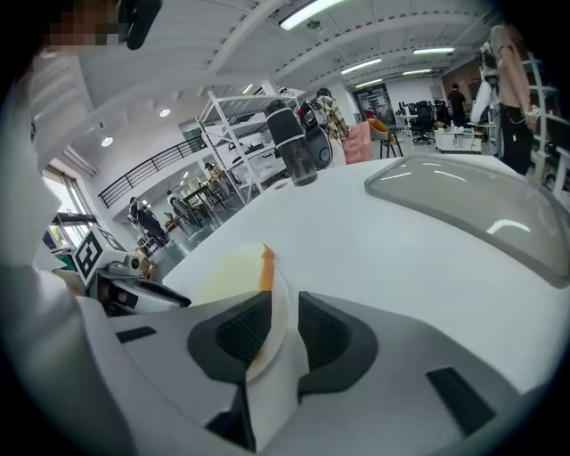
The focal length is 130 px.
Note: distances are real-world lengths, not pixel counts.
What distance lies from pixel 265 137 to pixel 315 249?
2.588 m

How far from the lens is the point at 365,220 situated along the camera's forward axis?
17.9cm

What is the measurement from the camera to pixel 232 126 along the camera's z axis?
1.449m

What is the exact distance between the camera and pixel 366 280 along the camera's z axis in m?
0.114

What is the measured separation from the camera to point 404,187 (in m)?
0.185

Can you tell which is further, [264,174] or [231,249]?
[264,174]

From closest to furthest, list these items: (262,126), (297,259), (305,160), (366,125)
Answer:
(297,259)
(305,160)
(366,125)
(262,126)

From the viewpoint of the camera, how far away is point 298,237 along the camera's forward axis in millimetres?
217

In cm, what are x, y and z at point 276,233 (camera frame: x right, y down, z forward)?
(-1.4, 1.5, 25.7)

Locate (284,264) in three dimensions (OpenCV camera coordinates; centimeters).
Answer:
(0.1, 5.3, 18.2)

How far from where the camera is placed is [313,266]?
158mm

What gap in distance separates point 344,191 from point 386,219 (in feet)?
0.444

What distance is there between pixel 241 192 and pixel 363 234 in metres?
2.324

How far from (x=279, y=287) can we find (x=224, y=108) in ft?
8.039

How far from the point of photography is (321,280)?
139mm

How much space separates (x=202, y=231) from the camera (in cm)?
253.8

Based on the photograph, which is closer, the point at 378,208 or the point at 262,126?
the point at 378,208

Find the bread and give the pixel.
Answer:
(234, 268)
